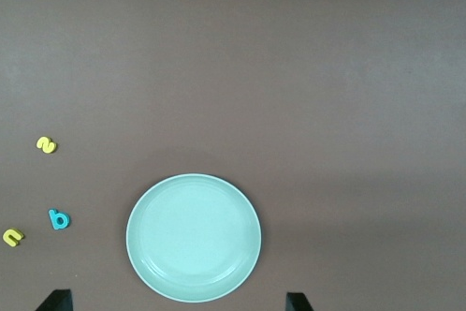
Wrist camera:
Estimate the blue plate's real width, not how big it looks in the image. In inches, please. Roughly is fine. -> ~8 inches
